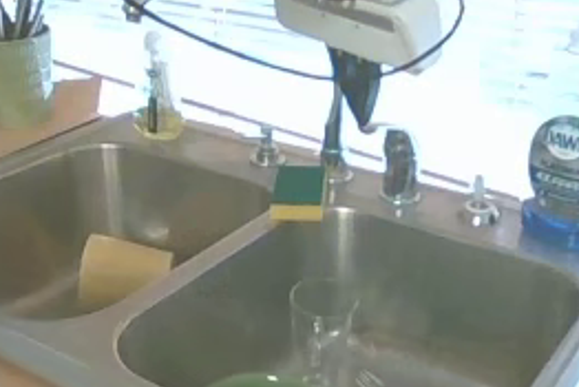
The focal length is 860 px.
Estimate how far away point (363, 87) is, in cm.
88.8
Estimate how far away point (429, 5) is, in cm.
78.4
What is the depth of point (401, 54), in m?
0.80
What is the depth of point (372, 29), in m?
0.81
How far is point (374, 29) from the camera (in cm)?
81.3
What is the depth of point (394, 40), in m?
0.80
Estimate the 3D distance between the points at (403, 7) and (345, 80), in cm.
14.9
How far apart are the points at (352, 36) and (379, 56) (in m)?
0.04
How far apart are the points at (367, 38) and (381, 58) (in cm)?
2.3
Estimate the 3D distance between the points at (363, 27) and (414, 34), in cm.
6.4
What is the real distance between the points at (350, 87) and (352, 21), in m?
0.09
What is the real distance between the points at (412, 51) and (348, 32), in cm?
8.6
